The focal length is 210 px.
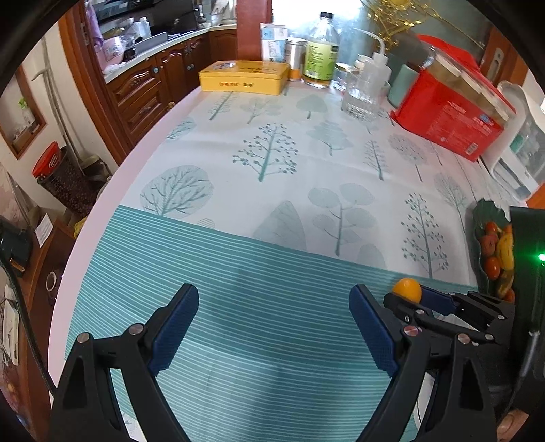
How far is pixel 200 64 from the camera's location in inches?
51.34

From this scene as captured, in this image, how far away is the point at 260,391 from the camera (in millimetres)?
140

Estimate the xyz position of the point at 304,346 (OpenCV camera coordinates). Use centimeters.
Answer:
(2.9, 10.1, 16.2)

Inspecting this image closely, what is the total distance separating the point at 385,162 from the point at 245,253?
251 mm

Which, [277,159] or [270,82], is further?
[270,82]

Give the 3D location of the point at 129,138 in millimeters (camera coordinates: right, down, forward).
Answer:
(-782, -507, 883)

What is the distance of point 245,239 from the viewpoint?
0.208m

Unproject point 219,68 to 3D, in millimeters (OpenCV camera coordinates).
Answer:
(-112, -354, 346)

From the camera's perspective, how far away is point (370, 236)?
0.215 meters

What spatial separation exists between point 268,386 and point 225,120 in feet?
1.203

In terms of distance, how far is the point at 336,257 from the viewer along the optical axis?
0.203 m

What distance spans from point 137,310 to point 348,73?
0.541 meters

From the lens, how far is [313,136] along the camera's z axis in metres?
0.294

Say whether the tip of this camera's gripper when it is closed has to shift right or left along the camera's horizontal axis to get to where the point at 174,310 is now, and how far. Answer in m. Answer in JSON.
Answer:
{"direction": "left", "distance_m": 0.044}

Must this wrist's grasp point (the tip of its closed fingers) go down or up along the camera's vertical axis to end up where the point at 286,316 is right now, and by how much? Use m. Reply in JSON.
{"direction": "down", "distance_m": 0.041}

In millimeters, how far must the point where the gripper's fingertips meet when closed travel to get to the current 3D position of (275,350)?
75

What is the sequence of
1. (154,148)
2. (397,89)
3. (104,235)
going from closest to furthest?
1. (104,235)
2. (154,148)
3. (397,89)

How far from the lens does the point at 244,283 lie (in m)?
0.187

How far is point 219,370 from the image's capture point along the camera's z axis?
0.148 meters

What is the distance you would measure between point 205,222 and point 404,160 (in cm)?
32.3

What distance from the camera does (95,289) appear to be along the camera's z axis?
0.171 metres

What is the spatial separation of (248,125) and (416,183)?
0.920 feet

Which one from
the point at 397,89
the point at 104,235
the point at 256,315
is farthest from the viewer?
the point at 397,89

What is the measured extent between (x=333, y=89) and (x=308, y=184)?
33.6cm

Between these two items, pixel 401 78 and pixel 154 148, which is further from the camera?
pixel 401 78

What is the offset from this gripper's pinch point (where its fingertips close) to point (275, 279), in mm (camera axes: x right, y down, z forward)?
(4, 11, 60)

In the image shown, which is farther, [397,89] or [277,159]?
[397,89]
